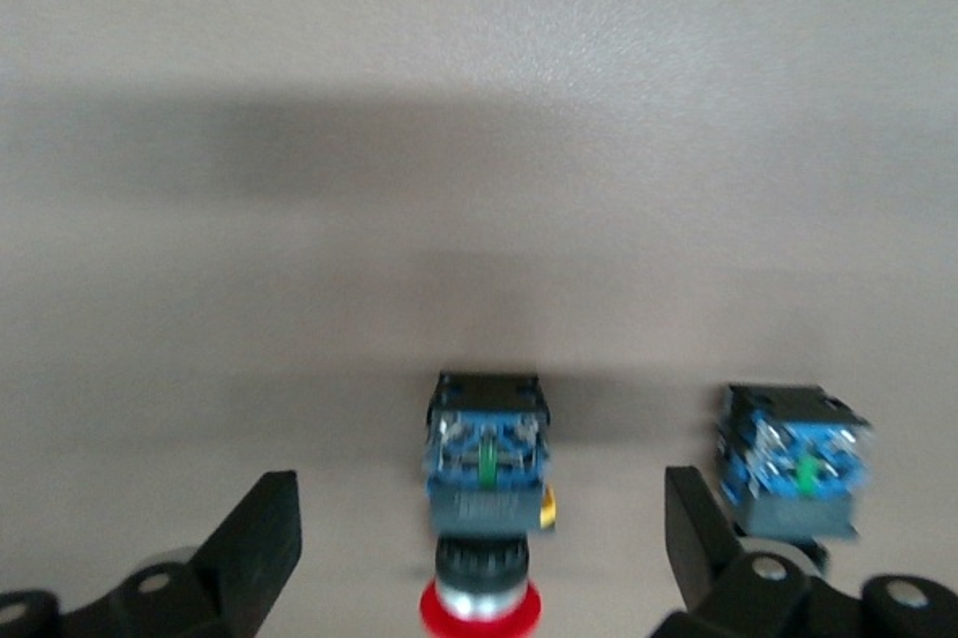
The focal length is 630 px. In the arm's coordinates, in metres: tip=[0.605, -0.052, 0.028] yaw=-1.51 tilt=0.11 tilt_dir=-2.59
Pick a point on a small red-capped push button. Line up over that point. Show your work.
Small red-capped push button: pixel (483, 508)
Spot straight below the gripper: (482, 457)
Error right in the picture ~ -0.001 m
Error up in the picture ~ -0.015 m
Picture right, in the arm's axes = (cos(yaw), sin(yaw)) = (cos(-1.51), sin(-1.51)) = (0.061, -0.998)
Picture up, in the arm's axes = (-sin(yaw), cos(yaw)) = (0.998, 0.061)
Move = error right * picture right + error up * picture up = -0.001 * (0.061, -0.998) + (-0.015) * (0.998, 0.061) = (-0.015, 0.000) m
Goal = tip + move = (0.605, -0.052) + (-0.015, 0.000) = (0.590, -0.052) m
Length of the move = sqrt((-0.015)**2 + 0.000**2) = 0.015 m
Lined up before the move (within 0.02 m)? 0.015 < 0.02, so yes
